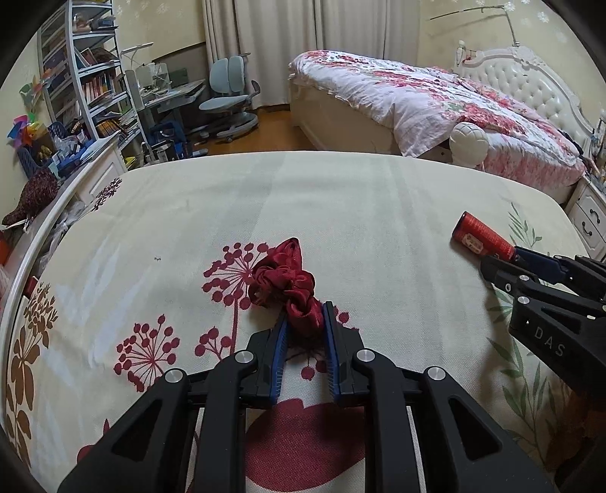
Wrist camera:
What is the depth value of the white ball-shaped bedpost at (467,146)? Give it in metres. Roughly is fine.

0.35 m, roughly.

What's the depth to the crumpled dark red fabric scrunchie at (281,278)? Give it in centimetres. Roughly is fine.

That's 11 cm.

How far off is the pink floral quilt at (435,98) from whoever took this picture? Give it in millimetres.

About 437 mm from the camera.

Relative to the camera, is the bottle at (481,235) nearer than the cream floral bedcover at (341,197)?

Yes

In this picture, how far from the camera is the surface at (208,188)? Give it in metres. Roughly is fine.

About 0.21 m from the camera.

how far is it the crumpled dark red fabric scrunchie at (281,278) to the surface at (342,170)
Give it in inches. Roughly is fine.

Close to 6 in.

